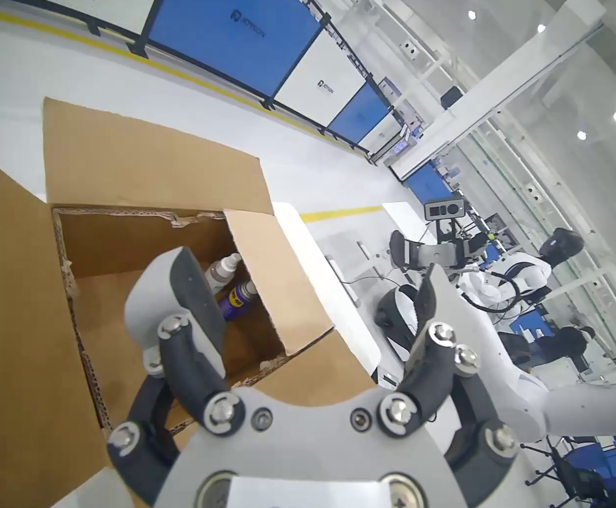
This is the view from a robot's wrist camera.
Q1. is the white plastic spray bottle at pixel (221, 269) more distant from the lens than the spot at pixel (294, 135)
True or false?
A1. false

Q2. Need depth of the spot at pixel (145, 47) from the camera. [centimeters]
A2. ~174.0 cm

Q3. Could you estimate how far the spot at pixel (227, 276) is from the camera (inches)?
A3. ~14.4 in

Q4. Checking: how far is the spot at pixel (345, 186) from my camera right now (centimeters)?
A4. ~337.6 cm

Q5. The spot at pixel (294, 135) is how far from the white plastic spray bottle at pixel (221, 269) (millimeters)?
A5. ~3137 mm

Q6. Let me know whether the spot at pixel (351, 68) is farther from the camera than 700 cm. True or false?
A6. false

